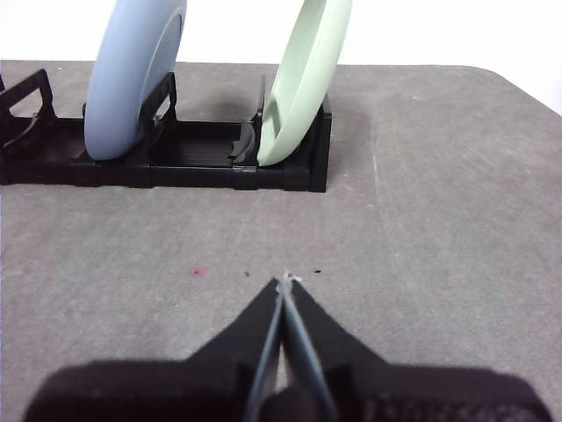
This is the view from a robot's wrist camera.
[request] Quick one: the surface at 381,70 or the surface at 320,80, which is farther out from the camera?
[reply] the surface at 381,70
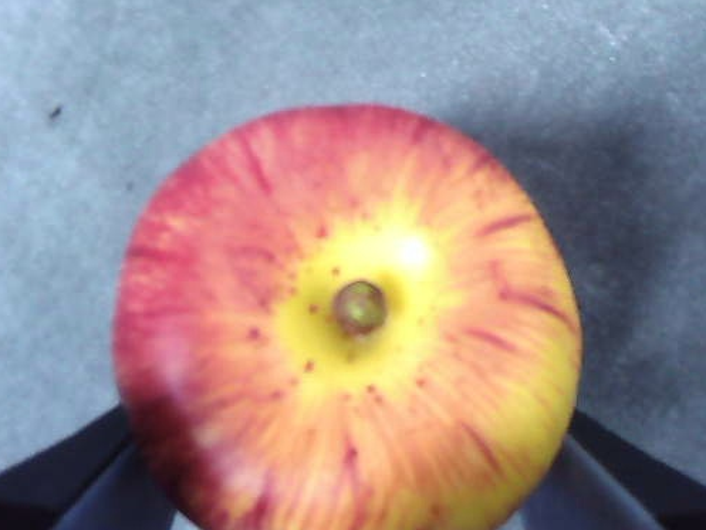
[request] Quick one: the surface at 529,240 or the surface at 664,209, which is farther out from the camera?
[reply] the surface at 664,209
